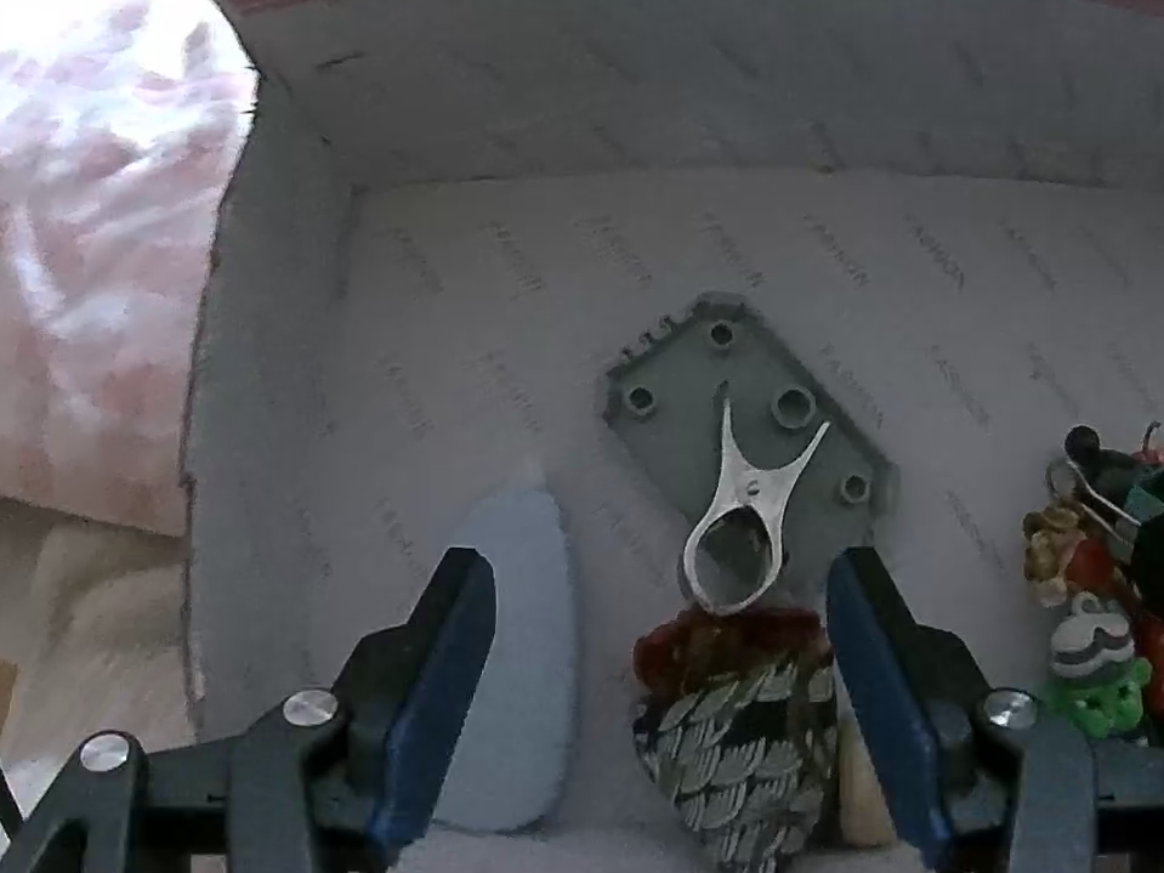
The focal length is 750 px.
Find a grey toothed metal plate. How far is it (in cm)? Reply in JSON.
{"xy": [664, 391], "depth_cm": 16.7}
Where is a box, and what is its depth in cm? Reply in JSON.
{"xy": [1021, 182], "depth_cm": 18.8}
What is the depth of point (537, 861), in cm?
12.2
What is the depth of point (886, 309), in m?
0.177
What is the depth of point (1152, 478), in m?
0.139
